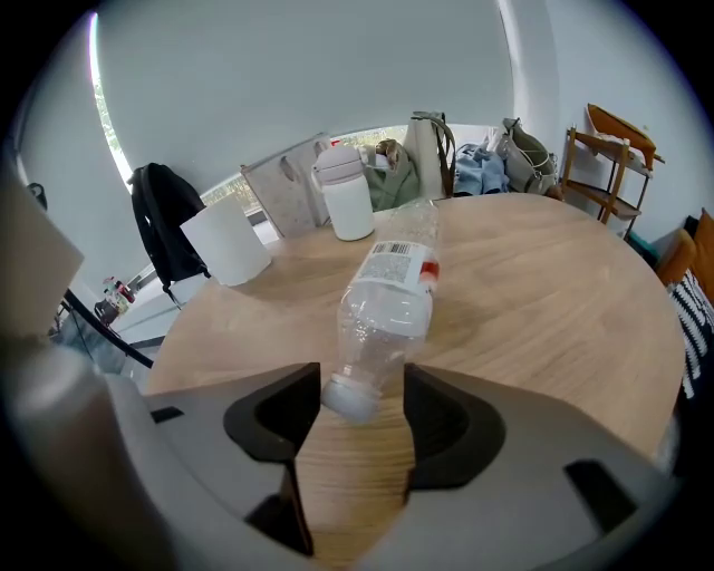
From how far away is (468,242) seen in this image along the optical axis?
8.01 inches

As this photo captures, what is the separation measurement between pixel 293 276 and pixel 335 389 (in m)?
0.184

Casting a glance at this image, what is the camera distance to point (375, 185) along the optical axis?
0.409m

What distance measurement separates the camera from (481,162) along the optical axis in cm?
39.7

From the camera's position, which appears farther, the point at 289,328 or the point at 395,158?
the point at 395,158

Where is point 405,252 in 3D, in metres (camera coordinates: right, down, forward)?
(0.032, -0.025, 0.117)

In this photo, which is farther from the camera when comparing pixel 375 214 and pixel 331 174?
pixel 375 214

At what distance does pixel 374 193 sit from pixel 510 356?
44.1 centimetres

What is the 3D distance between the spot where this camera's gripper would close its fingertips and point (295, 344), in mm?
75

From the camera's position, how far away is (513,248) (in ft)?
0.584

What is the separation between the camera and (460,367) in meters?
0.110

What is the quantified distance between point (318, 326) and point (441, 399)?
0.130m

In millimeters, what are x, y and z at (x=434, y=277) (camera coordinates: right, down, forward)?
(52, -7, 113)

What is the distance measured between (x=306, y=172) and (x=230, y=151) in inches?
14.34

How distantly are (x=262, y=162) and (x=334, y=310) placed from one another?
346 millimetres

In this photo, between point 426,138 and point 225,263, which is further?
point 426,138

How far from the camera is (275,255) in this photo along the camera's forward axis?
29.0 centimetres

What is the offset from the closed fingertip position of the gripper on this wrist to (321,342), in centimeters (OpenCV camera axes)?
(-2.9, -0.1, 4.4)

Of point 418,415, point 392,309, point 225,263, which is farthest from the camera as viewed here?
point 225,263

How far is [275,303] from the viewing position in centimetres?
20.0

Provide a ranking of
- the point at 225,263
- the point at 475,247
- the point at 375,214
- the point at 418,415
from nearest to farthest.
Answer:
the point at 418,415, the point at 475,247, the point at 225,263, the point at 375,214

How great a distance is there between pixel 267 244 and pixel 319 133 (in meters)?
0.423

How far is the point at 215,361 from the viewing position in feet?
0.505

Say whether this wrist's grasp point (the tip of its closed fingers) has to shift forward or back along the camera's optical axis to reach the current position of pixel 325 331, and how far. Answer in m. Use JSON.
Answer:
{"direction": "forward", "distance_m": 0.051}

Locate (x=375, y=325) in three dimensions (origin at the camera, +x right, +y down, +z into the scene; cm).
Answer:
(0.9, 2.3, 9.9)

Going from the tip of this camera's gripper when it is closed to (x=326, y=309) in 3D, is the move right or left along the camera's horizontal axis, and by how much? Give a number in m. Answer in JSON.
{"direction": "left", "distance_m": 0.029}

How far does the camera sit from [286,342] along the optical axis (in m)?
0.157
